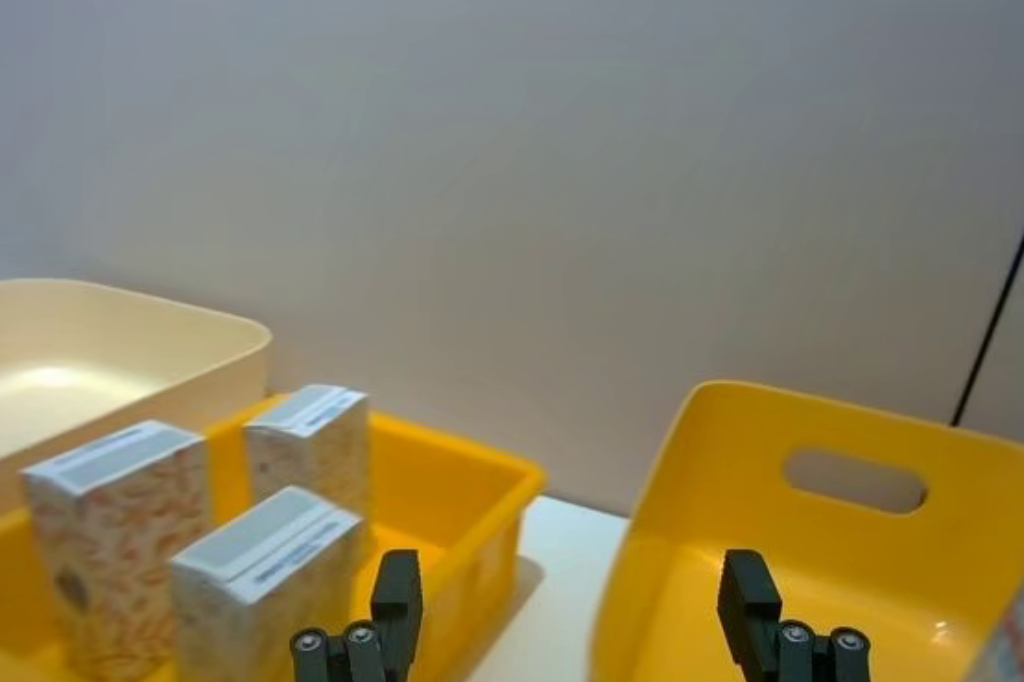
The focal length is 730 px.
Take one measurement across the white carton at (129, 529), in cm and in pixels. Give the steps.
True size ≈ 10.2 cm
Edges: (107, 437), (162, 659)
Apparent size = √((162 - 107)² + (659 - 437)²) = 229 px
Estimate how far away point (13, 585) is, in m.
0.302
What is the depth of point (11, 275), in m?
0.622
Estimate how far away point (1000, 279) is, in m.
0.381
